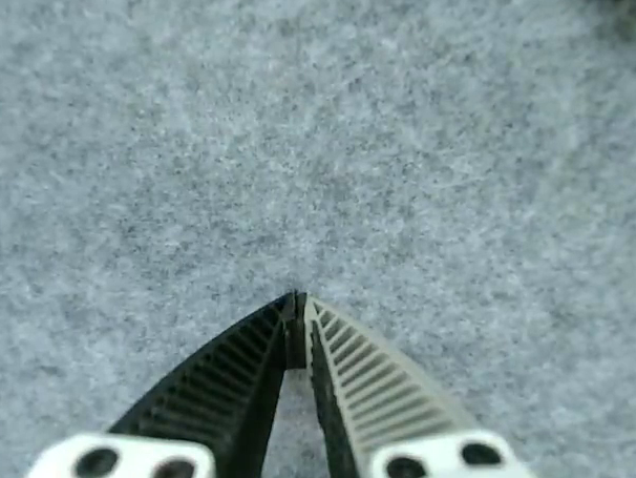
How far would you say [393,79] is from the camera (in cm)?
10.2

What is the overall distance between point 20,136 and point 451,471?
4.62 inches

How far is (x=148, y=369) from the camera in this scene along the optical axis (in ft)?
0.421

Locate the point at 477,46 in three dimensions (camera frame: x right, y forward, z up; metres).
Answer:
(0.033, 0.098, 0.040)

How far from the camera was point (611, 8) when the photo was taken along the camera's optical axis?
0.307 ft

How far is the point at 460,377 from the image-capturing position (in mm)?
119

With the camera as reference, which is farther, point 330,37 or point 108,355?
point 108,355

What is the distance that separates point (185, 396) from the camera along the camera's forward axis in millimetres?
84

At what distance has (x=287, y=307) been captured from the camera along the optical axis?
0.382 ft

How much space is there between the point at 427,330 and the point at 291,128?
0.192 feet

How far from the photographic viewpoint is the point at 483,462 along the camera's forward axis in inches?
2.74

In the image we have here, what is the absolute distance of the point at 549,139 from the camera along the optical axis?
0.101 meters

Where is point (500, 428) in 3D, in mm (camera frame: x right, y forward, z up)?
(46, 121, -48)

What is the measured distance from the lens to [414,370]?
0.290 ft

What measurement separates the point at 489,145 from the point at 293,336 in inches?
2.54

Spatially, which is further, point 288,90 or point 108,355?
point 108,355

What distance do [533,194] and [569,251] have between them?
0.052 ft

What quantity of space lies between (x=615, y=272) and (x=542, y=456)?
0.051 metres

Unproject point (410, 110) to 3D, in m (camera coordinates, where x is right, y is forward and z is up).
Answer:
(0.020, 0.103, 0.028)

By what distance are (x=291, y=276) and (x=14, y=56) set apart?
0.082 meters
